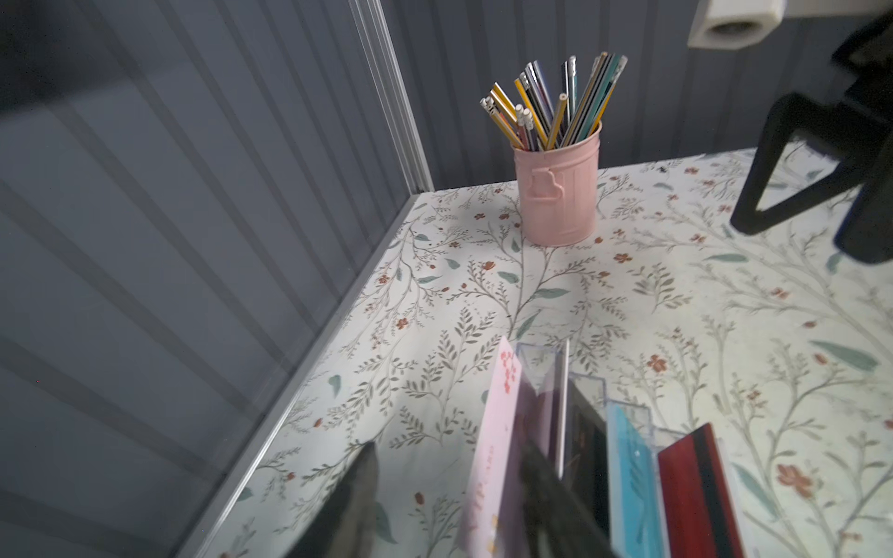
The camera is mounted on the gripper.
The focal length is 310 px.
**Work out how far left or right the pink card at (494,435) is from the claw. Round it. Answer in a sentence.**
To line the gripper up with the pink card at (494,435), it needs to move 2 cm to the right.

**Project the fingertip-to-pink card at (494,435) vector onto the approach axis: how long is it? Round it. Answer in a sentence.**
In the pointing direction, the distance still to close between the jaws and the pink card at (494,435) is 4 cm.

